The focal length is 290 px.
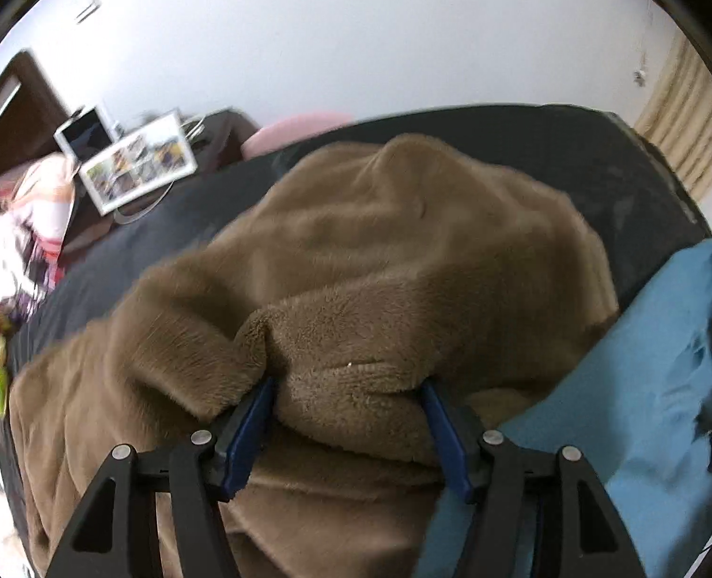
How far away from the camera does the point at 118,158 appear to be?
0.41m

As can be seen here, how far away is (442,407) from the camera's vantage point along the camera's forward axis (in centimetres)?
8.5

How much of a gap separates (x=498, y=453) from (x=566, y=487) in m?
0.02

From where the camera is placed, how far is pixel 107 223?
47.5 centimetres

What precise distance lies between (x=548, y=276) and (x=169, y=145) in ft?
2.02

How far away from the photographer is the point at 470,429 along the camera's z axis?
0.07m

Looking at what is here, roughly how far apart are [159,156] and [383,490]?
632mm

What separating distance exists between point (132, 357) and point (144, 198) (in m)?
0.60

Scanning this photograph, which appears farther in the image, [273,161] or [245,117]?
[245,117]

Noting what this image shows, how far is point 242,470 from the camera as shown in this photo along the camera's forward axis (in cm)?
6.7

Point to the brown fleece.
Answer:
(351, 277)

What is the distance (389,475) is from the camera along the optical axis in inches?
3.53

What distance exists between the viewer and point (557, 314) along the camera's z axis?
0.376 feet

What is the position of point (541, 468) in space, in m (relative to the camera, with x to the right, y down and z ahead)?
(0.052, 0.049, 0.058)

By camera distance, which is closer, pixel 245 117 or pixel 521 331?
pixel 521 331

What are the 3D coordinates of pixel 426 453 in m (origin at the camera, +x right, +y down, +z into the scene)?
(0.025, 0.058, 0.090)

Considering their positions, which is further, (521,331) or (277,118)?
(277,118)

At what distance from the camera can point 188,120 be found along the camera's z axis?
576 millimetres
